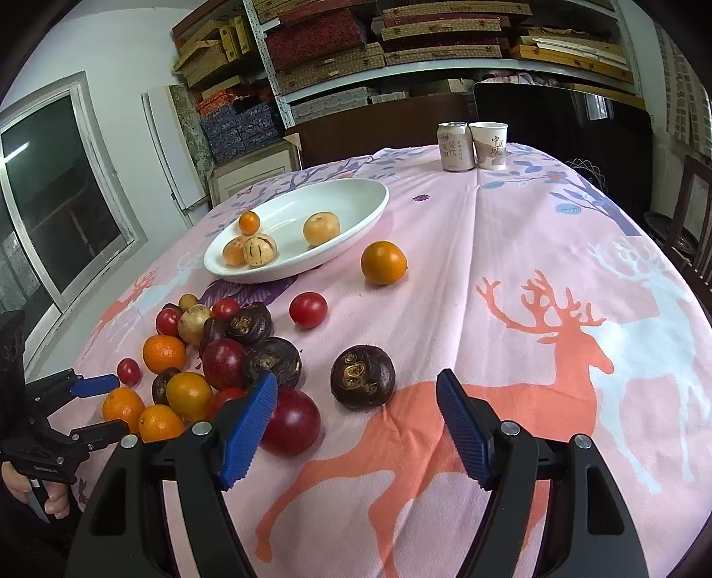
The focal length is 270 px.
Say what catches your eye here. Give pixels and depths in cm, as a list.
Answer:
- tomato (308, 310): 20.7 cm
- paper cup (490, 145): 37.3 cm
- red fruit (292, 420): 12.6 cm
- dark purple fruit (363, 376): 14.9 cm
- drink can (456, 147): 40.2 cm

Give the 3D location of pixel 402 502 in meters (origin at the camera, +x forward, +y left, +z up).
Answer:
(0.104, -0.021, -0.094)

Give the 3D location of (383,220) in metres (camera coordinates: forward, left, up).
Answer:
(0.337, -0.032, 0.105)

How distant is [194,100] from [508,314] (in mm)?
1980

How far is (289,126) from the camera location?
1.18m

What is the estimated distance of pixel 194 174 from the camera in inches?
52.10

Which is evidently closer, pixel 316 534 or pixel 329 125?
pixel 316 534

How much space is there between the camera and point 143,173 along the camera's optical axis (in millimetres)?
1006

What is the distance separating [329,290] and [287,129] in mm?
1317

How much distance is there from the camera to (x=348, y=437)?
5.45 inches

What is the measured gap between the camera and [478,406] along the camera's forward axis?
0.08m

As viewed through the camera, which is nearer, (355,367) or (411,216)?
(355,367)

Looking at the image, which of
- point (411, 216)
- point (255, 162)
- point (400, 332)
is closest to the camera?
point (400, 332)

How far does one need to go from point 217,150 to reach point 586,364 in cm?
190.6

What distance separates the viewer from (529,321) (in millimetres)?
164

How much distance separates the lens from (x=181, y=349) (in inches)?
8.36

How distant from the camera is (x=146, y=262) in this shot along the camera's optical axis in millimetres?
1113

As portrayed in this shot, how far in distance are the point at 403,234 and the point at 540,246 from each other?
5.86 inches
